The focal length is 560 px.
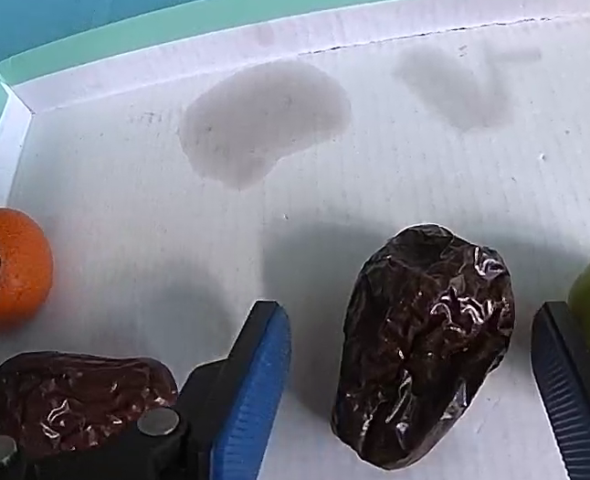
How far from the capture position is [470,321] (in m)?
0.107

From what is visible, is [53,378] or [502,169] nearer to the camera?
[53,378]

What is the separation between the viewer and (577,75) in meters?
0.161

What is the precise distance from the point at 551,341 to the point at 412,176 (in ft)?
0.250

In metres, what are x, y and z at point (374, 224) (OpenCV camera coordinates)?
(0.022, -0.004, 0.158)

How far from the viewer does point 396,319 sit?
0.110 m

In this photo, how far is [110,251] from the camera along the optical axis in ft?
0.581

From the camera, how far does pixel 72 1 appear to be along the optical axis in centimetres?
25.6

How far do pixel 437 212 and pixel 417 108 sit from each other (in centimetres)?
3.9

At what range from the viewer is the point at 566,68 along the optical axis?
16.3 cm

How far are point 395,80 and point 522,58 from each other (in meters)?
0.045

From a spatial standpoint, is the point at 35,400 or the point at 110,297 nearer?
the point at 35,400

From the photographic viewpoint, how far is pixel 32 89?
20.8 centimetres

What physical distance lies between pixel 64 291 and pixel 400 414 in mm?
118

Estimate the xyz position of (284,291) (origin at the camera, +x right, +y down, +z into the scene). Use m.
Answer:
(-0.003, 0.014, 0.156)

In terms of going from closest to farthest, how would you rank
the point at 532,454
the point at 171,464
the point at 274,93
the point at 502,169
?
the point at 171,464 → the point at 532,454 → the point at 502,169 → the point at 274,93

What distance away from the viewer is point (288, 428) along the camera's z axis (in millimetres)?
139

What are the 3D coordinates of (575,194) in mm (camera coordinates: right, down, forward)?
(79, -12, 144)

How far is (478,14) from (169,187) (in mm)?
122

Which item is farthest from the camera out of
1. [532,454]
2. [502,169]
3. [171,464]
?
[502,169]

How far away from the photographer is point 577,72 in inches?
6.38

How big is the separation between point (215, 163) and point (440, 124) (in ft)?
0.241

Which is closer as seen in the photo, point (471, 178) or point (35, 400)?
point (35, 400)
